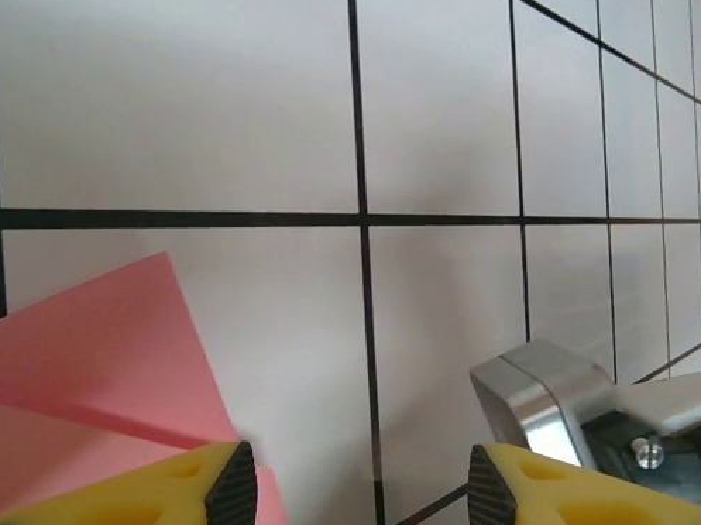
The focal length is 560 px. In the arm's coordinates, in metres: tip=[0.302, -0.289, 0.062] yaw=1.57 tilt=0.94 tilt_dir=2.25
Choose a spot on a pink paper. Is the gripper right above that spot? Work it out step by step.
Pink paper: pixel (107, 353)
Where the gripper would land: (195, 421)
Gap right in the image ≈ -0.021 m
Gap up in the image ≈ 0.017 m
Image right, in the arm's axes = (cos(yaw), sin(yaw)) = (cos(1.57), sin(1.57)) = (0.001, 1.000)
Image up, in the arm's axes = (-sin(yaw), cos(yaw)) = (-1.000, 0.001)
Move = gap right · image right + gap up · image up = -0.021 · (0.001, 1.000) + 0.017 · (-1.000, 0.001) = (-0.017, -0.021) m
Target = tip + move = (0.302, -0.289) + (-0.017, -0.021) = (0.285, -0.310) m
Distance to move = √((-0.017)² + (-0.021)²) = 0.027 m
Lined up (within 0.02 m)? 0.027 ≥ 0.02, so no
